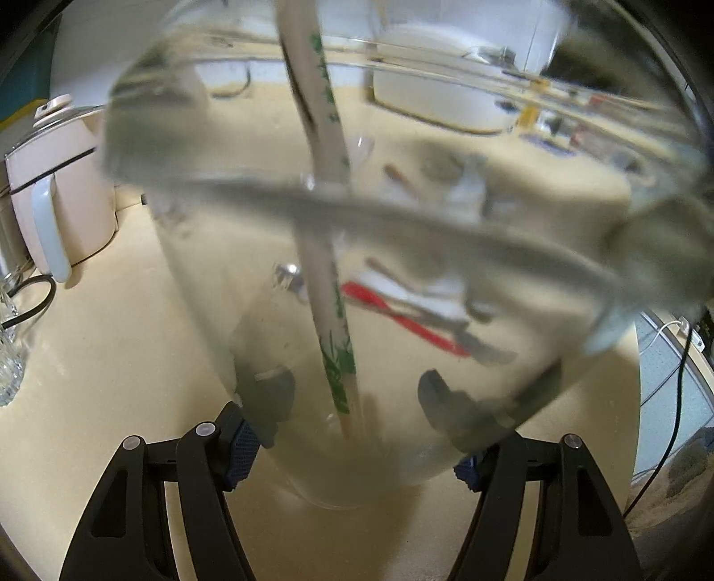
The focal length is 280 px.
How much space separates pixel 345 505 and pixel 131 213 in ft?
1.596

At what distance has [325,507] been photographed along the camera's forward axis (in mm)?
113

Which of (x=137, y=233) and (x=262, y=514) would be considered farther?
(x=137, y=233)

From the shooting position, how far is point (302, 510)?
11.0 centimetres

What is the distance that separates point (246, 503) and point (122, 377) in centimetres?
12.7

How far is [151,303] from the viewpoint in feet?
0.659

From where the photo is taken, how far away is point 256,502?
0.109 m

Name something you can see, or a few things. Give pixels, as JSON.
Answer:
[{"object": "clear glass jar", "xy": [402, 250]}]

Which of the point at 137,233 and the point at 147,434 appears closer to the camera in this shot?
the point at 147,434

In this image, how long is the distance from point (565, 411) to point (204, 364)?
0.283 metres

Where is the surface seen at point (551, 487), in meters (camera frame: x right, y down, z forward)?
(0.071, 0.066, 0.060)

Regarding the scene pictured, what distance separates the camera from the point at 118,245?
26.0 cm

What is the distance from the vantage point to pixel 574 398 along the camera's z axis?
0.560 ft

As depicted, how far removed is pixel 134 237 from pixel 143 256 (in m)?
0.065

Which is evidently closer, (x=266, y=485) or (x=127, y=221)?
(x=266, y=485)

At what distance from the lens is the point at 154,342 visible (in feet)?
0.563

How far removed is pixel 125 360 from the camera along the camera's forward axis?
153mm

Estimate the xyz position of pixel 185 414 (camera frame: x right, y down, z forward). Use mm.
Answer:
(-102, 70, 138)
